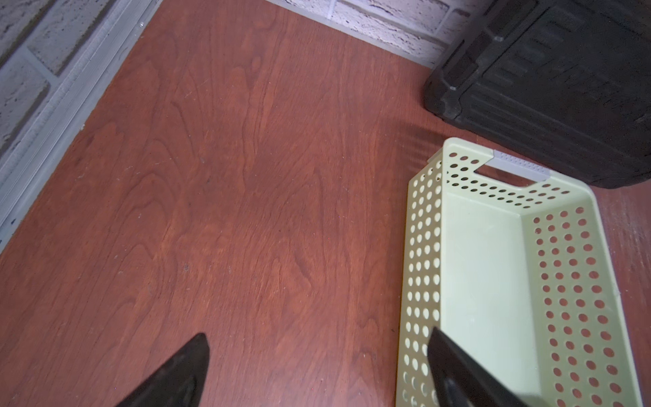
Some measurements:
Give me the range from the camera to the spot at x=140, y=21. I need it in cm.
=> ~33.5 cm
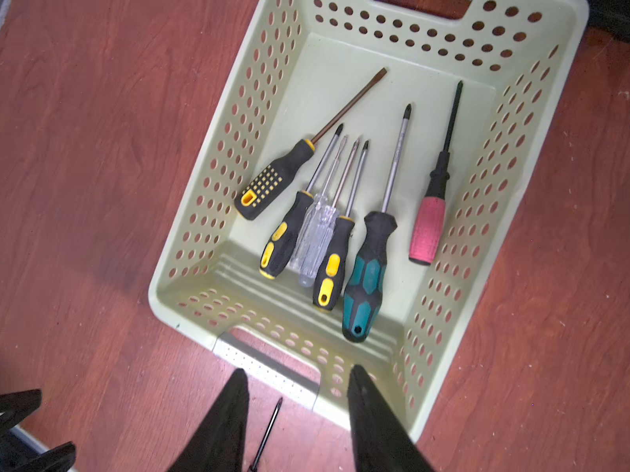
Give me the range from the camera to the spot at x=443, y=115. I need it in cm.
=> ~25.2 cm
